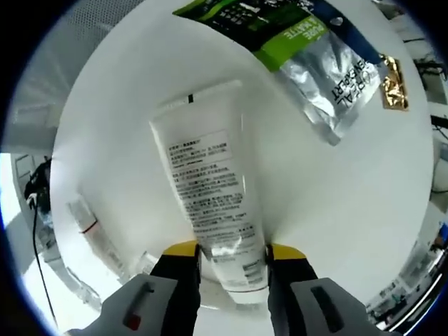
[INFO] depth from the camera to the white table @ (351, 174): 9.1 centimeters
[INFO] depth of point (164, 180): 10.5 centimeters
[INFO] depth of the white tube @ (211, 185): 7.9 centimeters
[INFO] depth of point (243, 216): 8.2 centimeters
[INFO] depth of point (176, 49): 7.7 centimeters
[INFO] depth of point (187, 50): 7.7 centimeters
